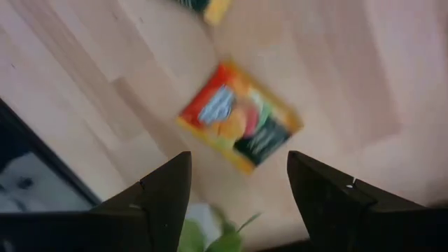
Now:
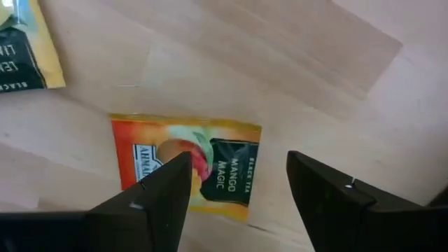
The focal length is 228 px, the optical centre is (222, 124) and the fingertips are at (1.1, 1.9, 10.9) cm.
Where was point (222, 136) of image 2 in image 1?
[278, 116]
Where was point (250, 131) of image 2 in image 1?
[294, 126]
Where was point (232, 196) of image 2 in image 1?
[251, 154]
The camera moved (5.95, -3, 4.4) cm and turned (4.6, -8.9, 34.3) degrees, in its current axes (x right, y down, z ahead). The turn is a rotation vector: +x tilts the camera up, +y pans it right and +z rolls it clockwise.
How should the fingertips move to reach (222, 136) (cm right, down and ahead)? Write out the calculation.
Match in image 1: (278, 116)
Lens distortion: small
Corrected for the turn = (278, 116) rotated by (-4.6, 8.9, -34.3) degrees = (305, 91)
Parallax in x = 305 − 222 = 83 px
Pixels from centre = 305 − 222 = 83 px
Depth = (focal length × move right − pixels from centre × move ahead) ÷ parallax = (228 × 5.95 − 83 × 4.4) ÷ 83 = (1356.6 − 365.2) ÷ 83 = 991.4 ÷ 83 = 11.9 cm
Right of the camera = (x − centre x) × depth ÷ focal length = (222 − 222) × 11.9 ÷ 228 = 0.0 cm
Down from the camera = (y − centre y) × depth ÷ focal length = (136 − 124) × 11.9 ÷ 228 = 0.6 cm
Offset = (right, down, depth) − fingertips = (0.0, 0.6, 11.9) − (1.1, 1.9, 10.9) = (-1.1, -1.3, 1.0) cm
If I closed now, would that point be between the fingertips? maybe
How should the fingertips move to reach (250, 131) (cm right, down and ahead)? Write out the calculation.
Match in image 1: (294, 126)
Lens distortion: small
Corrected for the turn = (294, 126) rotated by (-4.6, 8.9, -34.3) degrees = (326, 90)
Parallax in x = 326 − 250 = 76 px
Pixels from centre = 326 − 222 = 104 px
Depth = (focal length × move right − pixels from centre × move ahead) ÷ parallax = (228 × 5.95 − 104 × 4.4) ÷ 76 = (1356.6 − 457.6) ÷ 76 = 899 ÷ 76 = 11.8 cm
Right of the camera = (x − centre x) × depth ÷ focal length = (250 − 222) × 11.8 ÷ 228 = 1.4 cm
Down from the camera = (y − centre y) × depth ÷ focal length = (131 − 124) × 11.8 ÷ 228 = 0.4 cm
Offset = (right, down, depth) − fingertips = (1.4, 0.4, 11.8) − (1.1, 1.9, 10.9) = (0.3, -1.5, 0.9) cm
If I closed now, would that point be between the fingertips? maybe
